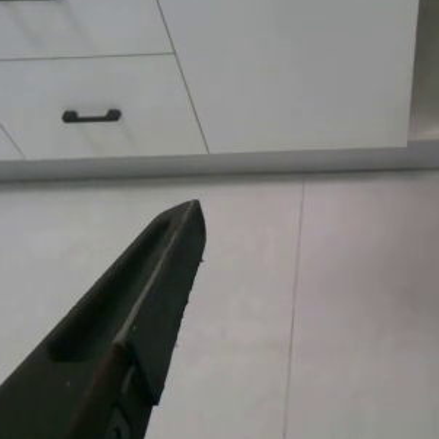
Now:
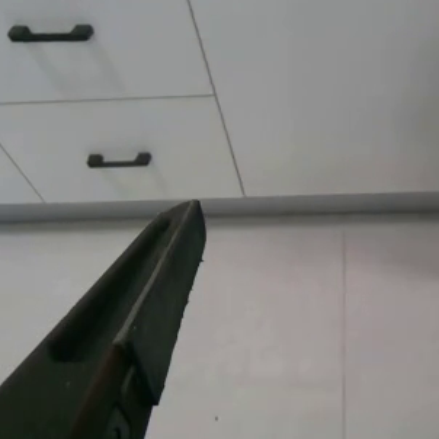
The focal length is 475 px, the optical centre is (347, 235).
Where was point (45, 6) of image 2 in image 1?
out of view
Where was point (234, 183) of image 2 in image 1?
[198, 140]
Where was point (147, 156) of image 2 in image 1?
[117, 112]
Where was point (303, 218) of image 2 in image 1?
[265, 178]
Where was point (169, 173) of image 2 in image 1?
[138, 130]
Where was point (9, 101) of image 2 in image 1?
out of view
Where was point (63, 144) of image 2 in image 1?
[40, 101]
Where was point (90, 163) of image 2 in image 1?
[65, 119]
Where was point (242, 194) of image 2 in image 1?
[206, 150]
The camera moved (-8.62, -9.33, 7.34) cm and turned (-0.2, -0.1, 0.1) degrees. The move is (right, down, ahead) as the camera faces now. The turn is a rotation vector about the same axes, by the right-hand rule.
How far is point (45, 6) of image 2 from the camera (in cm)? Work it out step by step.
Same point in image 1: out of view, so can't triangulate
Estimated depth ≈ 57.4 cm
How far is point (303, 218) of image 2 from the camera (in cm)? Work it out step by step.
Same point in image 1: (265, 178)
Lens distortion: small
With the camera's turn undone = (265, 178) rotated by (0.2, 0.1, -0.1) degrees = (266, 176)
Disparity in y = 176 - 218 = -42 px
Pixels from centre = 176 - 235 = -59 px
Depth = (focal length · move down - pixels from centre · move ahead) / disparity = (475 · (-9.33) - (-59) · 7.34) / (-42) = (-4431.75 - (-433.06)) / (-42) = -3998.69 / (-42) = 95.2 cm
